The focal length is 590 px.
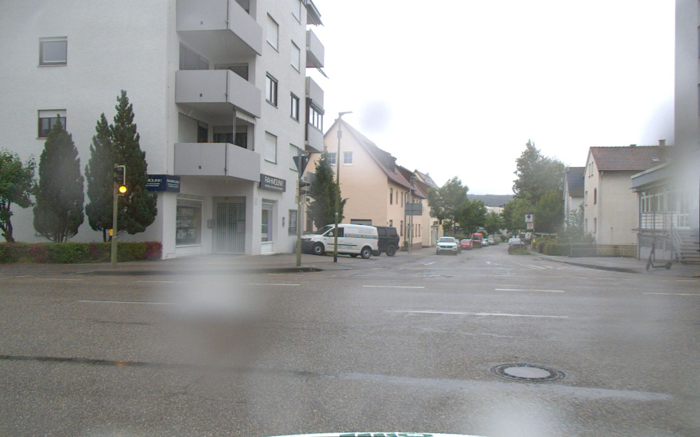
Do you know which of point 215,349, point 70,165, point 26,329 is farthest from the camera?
point 70,165

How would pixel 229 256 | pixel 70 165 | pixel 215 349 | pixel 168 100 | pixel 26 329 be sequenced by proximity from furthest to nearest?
pixel 229 256
pixel 168 100
pixel 70 165
pixel 26 329
pixel 215 349

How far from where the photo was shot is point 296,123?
1311 inches

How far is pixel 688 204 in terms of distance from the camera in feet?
105

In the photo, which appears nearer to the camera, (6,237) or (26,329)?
(26,329)

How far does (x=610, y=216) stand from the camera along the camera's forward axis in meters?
55.7

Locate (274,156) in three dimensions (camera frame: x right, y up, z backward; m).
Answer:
(-4.08, 2.84, -29.67)

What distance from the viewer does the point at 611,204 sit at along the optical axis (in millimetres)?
55735

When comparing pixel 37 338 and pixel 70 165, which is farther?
pixel 70 165

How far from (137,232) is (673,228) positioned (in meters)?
27.9

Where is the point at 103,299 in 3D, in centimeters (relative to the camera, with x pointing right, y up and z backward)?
(-495, -159, -1155)

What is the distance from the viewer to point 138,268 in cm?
1815

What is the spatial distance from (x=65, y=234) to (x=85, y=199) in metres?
1.47

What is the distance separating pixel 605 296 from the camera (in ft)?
37.8

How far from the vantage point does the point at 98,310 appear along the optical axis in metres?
10.2

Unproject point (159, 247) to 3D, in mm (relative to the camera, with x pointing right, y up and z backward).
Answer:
(-7358, -1155, -22073)

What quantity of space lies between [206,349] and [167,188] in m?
16.4

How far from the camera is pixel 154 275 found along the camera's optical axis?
16977 mm

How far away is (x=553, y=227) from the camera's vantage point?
7800 cm

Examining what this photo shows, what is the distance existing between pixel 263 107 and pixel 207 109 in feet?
11.2

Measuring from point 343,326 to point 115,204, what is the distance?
46.9 feet

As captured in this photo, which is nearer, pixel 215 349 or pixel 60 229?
pixel 215 349

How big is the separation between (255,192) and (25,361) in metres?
20.3
